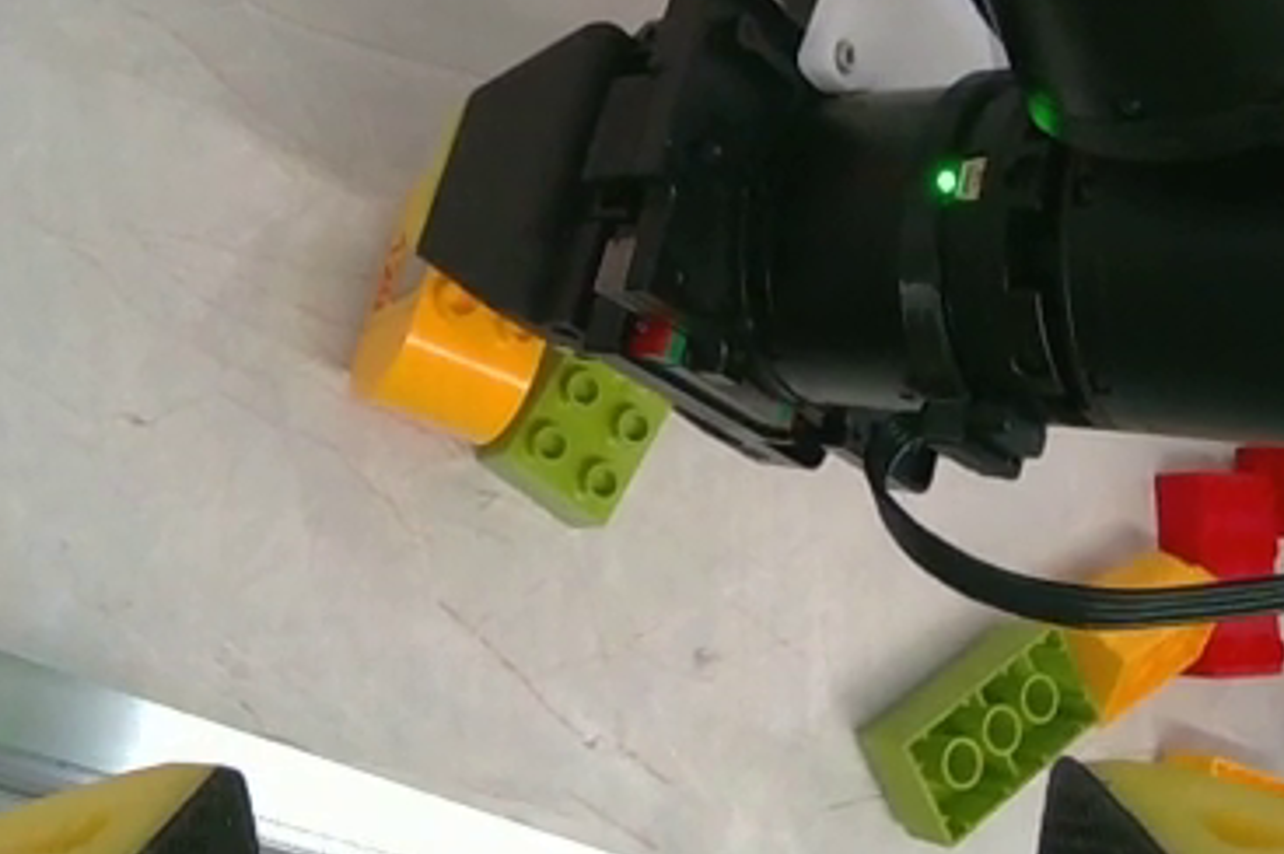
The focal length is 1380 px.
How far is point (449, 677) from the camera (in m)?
0.329
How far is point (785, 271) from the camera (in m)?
0.228
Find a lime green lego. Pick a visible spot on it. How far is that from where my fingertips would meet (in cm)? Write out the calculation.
Where the fingertips would meet: at (649, 832), depth ≈ 9.3 cm
Lime green lego: at (981, 729), depth ≈ 37.0 cm
Forward = object depth - fingertip depth = 37.0 - 9.3 = 27.7 cm
Right of the fingertips ≈ 9.2 cm
Down from the fingertips ≈ 7.7 cm
Distance = sqrt(forward^2 + right^2 + down^2) = sqrt(27.7^2 + 9.2^2 + 7.7^2) = 30.2 cm
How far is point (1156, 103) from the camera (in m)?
0.159
